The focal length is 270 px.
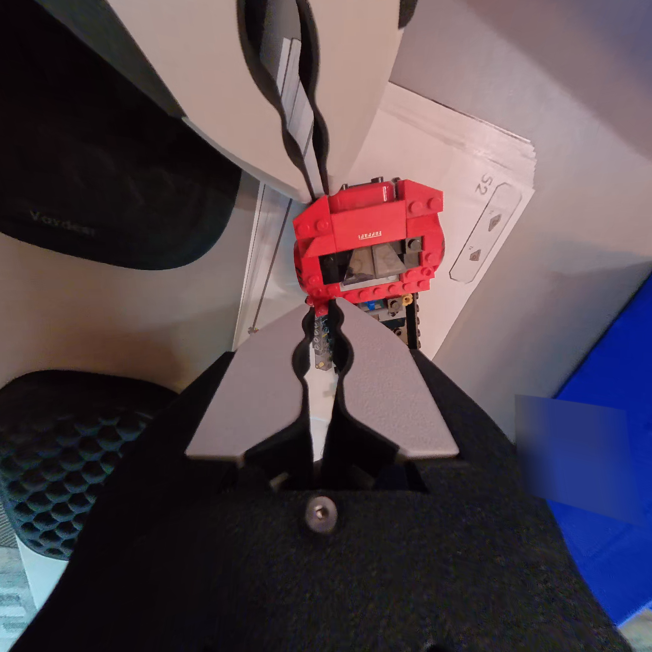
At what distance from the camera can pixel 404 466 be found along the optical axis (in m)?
0.062

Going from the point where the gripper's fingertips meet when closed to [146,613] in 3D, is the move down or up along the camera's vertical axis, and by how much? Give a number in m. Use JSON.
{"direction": "down", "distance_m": 0.051}

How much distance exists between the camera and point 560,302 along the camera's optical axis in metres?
0.179

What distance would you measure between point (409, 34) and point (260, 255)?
0.116 m

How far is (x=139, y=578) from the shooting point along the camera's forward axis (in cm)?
4.3

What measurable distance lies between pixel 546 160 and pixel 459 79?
0.203ft

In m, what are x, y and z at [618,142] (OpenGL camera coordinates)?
(0.150, 0.094, -0.141)

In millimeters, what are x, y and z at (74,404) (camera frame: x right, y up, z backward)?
(-148, -46, -161)

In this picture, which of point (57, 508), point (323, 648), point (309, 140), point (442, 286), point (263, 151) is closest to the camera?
point (323, 648)

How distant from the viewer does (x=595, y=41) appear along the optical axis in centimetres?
12.3

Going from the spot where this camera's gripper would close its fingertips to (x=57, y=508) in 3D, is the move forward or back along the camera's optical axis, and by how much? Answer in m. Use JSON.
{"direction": "forward", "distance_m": 0.048}

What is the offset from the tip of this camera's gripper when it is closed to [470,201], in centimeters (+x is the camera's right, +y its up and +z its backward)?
(7.8, 5.7, -0.3)

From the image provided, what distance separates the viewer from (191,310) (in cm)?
16.0

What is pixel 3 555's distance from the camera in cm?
128.4

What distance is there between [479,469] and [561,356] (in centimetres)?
19.4

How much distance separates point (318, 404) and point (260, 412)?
0.127 meters

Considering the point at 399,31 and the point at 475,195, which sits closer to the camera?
the point at 399,31

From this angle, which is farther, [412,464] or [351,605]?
[412,464]

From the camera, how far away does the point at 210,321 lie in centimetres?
16.4

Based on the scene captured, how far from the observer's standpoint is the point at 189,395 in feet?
0.257

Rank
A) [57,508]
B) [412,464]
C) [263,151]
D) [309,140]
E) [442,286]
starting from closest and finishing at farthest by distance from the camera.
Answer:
[412,464], [263,151], [309,140], [442,286], [57,508]

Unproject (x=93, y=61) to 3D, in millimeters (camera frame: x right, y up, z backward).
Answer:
(-84, 95, -99)

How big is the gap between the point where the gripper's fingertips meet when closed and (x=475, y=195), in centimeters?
10.1

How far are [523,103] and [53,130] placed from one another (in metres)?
0.203

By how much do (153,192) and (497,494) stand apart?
6.15 inches

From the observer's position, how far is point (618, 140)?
0.140 metres

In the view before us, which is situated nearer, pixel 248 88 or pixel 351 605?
pixel 351 605
